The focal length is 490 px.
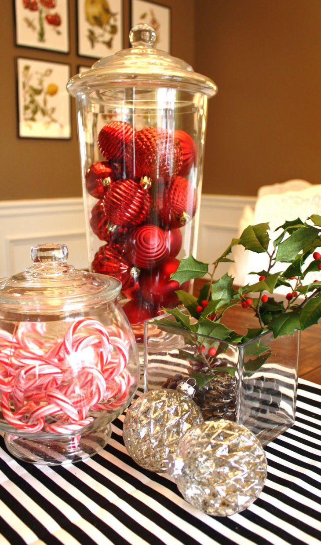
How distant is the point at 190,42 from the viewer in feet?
10.7

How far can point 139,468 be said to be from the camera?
0.55m

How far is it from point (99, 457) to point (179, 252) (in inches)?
16.9

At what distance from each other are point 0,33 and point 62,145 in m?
0.63

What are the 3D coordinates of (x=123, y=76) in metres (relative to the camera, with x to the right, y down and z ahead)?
(-0.06, -0.32, 0.81)

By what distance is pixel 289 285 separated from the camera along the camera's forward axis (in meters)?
0.61

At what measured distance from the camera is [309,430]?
2.11 feet

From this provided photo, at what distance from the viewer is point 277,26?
271 centimetres

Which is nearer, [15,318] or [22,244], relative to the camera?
[15,318]

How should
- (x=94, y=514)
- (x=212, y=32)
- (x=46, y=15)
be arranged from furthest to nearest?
(x=212, y=32) → (x=46, y=15) → (x=94, y=514)

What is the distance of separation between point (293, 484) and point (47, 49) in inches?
103

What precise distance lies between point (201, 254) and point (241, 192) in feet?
1.92

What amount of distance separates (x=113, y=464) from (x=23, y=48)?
2483mm

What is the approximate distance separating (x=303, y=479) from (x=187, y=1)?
3.31 m

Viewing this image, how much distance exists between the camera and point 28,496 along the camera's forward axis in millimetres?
494

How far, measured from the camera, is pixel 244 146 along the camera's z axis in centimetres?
299

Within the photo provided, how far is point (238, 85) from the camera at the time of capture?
9.75ft

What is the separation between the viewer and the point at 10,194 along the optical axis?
2611 mm

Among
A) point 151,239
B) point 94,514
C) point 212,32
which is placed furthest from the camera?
point 212,32

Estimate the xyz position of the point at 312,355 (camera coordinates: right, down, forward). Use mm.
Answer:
(288, 157, 925)

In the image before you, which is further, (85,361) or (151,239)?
(151,239)

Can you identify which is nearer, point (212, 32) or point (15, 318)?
point (15, 318)

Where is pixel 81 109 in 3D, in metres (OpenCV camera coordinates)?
(-0.15, -0.30, 0.91)
